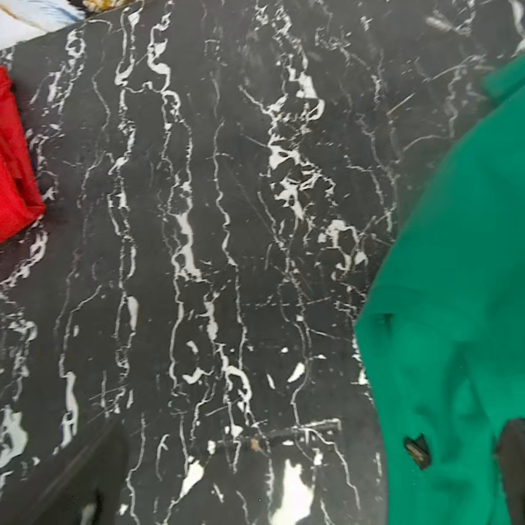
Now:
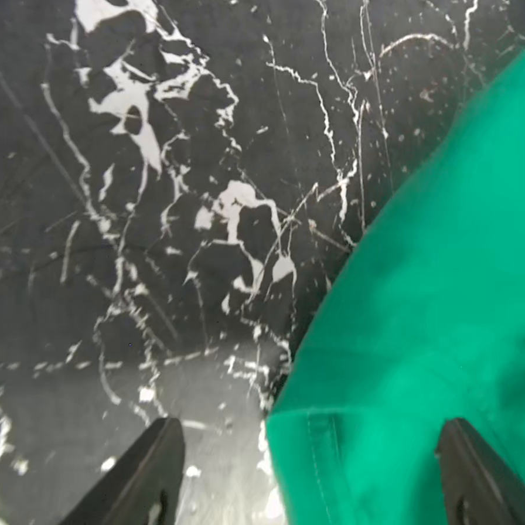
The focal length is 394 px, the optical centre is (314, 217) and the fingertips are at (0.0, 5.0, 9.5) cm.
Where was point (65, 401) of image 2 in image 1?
[267, 320]
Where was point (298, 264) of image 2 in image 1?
[368, 255]
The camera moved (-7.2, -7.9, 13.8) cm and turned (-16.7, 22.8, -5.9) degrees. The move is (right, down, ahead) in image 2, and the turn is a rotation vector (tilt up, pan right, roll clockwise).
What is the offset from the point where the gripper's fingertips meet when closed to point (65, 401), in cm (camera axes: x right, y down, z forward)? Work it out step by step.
Same point in image 1: (267, 320)
Lens distortion: small
With the camera's turn undone = (267, 320) rotated by (16.7, -22.8, 5.9) degrees = (88, 193)
Disparity in y = 193 − 401 = -208 px
Pixels from centre = 193 − 217 = -24 px
Depth = (focal length × move down − pixels from centre × move ahead) ÷ disparity = (394 × (-7.9) − (-24) × 13.8) ÷ (-208) = (-3112.6 − (-331.2)) ÷ (-208) = -2781.4 ÷ (-208) = 13.4 cm
Right of the camera ≈ -8.5 cm
Down from the camera ≈ 5.9 cm
Offset = (right, down, depth) − fingertips = (-8.5, 5.9, 13.4) − (0.0, 5.0, 9.5) = (-8.5, 0.9, 3.9) cm
Between the fingers? no
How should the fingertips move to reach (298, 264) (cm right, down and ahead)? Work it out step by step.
Same point in image 1: (368, 255)
Lens distortion: small
With the camera's turn undone = (368, 255) rotated by (16.7, -22.8, 5.9) degrees = (209, 134)
Disparity in y = 134 − 264 = -130 px
Pixels from centre = 134 − 217 = -83 px
Depth = (focal length × move down − pixels from centre × move ahead) ÷ disparity = (394 × (-7.9) − (-83) × 13.8) ÷ (-130) = (-3112.6 − (-1145.4)) ÷ (-130) = -1967.2 ÷ (-130) = 15.1 cm
Right of the camera = (x − centre x) × depth ÷ focal length = (298 − 314) × 15.1 ÷ 394 = -0.6 cm
Down from the camera = (y − centre y) × depth ÷ focal length = (264 − 217) × 15.1 ÷ 394 = 1.8 cm
Offset = (right, down, depth) − fingertips = (-0.6, 1.8, 15.1) − (0.0, 5.0, 9.5) = (-0.6, -3.2, 5.6) cm
Between the fingers? no
